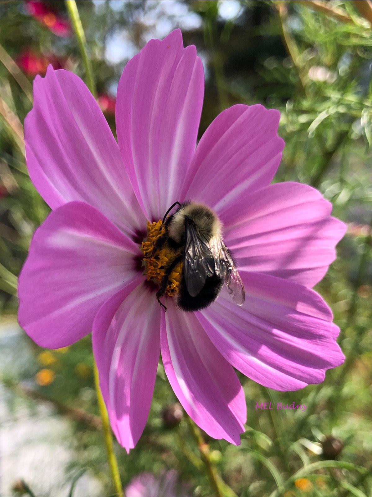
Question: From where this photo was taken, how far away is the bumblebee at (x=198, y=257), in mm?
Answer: About 81 millimetres.

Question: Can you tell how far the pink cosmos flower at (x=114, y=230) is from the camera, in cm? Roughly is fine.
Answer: Around 8 centimetres.

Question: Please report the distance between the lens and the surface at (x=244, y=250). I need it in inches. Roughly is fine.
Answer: Roughly 4 inches.

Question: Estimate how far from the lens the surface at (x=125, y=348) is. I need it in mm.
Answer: Maybe 77 millimetres.

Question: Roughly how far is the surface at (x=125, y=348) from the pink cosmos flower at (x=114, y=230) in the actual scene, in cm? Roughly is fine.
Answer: About 2 centimetres.

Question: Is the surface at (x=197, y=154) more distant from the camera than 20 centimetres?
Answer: no

